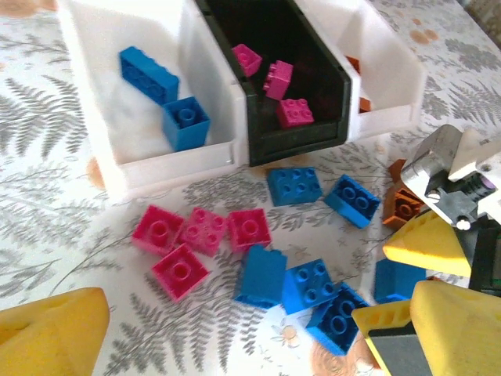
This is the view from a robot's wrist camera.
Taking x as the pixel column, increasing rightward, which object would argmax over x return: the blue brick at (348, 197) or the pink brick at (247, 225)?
The blue brick
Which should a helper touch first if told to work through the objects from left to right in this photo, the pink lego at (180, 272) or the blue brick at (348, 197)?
The pink lego
